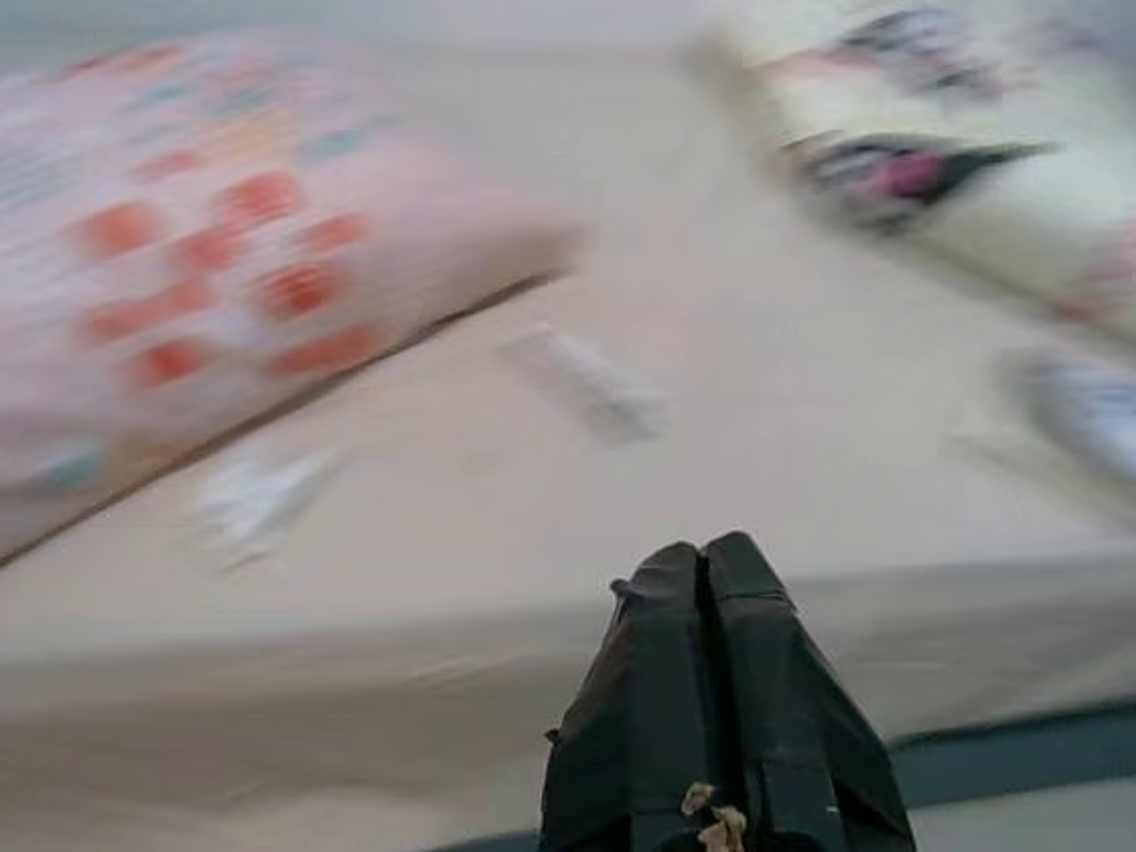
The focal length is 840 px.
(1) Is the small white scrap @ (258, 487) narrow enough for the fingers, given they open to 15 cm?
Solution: Yes.
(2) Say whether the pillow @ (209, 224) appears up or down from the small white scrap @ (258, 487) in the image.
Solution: Up.
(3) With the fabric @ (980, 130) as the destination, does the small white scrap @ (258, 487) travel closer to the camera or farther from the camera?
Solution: Farther.
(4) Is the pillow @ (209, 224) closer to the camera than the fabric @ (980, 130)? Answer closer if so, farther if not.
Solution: Closer.
